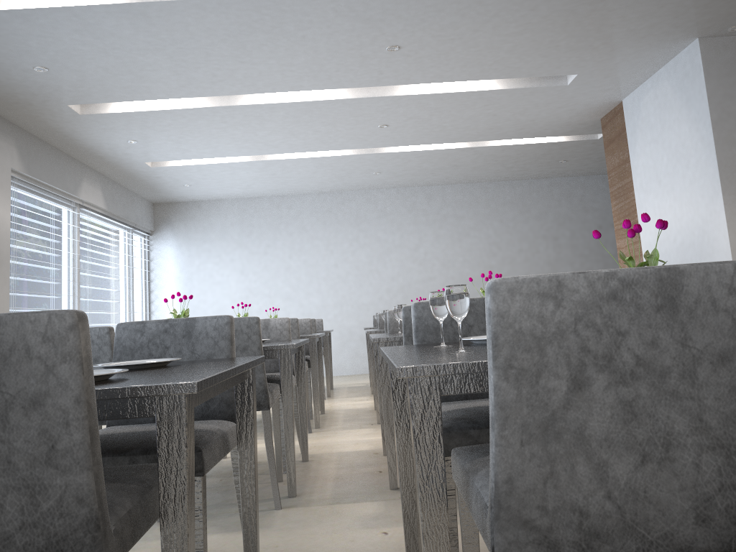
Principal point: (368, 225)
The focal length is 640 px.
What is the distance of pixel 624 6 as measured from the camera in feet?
12.8

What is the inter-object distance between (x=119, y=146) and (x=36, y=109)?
113cm

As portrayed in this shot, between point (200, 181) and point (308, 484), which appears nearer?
point (308, 484)

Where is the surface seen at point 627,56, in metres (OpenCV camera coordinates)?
(1.92, -1.25, 4.69)

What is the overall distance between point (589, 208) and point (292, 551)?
7.73 meters

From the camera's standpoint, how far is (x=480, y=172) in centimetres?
828

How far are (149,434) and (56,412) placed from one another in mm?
778

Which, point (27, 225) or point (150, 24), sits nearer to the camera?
point (150, 24)

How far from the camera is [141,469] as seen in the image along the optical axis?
48.6 inches

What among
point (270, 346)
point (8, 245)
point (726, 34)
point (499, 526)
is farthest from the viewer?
point (8, 245)

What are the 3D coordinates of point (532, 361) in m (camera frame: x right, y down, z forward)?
(0.22, 0.18, 0.87)

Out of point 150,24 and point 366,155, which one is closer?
point 150,24

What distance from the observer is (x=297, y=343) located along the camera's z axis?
2.80 meters

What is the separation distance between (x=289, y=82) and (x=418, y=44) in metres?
1.06

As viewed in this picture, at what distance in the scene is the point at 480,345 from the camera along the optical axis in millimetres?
1540

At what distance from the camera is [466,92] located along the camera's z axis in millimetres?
5219

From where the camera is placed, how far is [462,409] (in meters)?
1.69

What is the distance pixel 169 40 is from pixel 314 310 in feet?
17.2

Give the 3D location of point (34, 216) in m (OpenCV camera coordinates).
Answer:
(-3.03, -0.08, 5.77)

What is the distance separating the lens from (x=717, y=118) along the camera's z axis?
4.36 m

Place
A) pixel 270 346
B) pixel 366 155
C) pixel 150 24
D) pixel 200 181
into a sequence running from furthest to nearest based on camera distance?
1. pixel 200 181
2. pixel 366 155
3. pixel 150 24
4. pixel 270 346

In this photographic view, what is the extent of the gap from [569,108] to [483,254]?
10.7 ft

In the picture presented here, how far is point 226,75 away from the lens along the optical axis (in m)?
4.52
